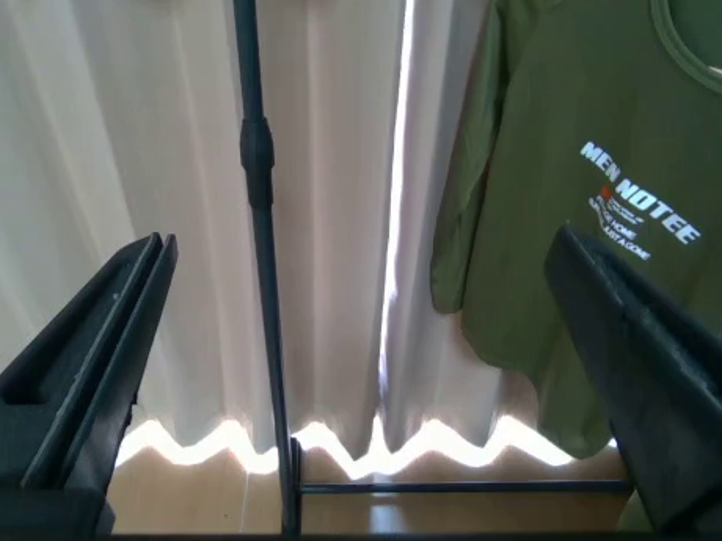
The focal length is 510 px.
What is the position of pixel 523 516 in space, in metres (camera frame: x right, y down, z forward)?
(0.326, 0.502, 1.066)

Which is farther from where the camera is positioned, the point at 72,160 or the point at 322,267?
the point at 322,267

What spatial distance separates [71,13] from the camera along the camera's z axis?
21.89 inches

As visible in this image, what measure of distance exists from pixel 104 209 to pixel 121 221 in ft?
0.10

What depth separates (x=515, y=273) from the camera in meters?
0.71

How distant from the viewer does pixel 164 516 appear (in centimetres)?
103.2

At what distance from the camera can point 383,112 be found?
0.67 meters

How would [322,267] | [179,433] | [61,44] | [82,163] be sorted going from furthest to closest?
[179,433], [322,267], [82,163], [61,44]

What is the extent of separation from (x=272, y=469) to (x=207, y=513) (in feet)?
0.52

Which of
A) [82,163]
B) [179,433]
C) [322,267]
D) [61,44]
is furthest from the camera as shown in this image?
[179,433]

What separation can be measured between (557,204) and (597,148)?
8.2 cm

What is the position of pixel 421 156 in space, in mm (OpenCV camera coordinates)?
(78, -156, 699)

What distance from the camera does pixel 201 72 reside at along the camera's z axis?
2.158 ft

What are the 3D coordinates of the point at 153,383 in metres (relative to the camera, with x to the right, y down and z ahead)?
(-0.427, 0.229, 1.008)

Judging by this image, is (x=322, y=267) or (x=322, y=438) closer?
(x=322, y=267)

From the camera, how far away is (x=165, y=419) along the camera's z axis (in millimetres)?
1076

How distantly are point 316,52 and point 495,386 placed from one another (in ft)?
2.33

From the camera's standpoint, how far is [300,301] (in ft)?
2.98

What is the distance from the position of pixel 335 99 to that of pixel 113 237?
0.41m

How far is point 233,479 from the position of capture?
109.9 cm

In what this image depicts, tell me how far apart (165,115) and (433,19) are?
14.52 inches

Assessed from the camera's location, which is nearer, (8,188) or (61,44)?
(61,44)

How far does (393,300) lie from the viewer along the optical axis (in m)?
0.88
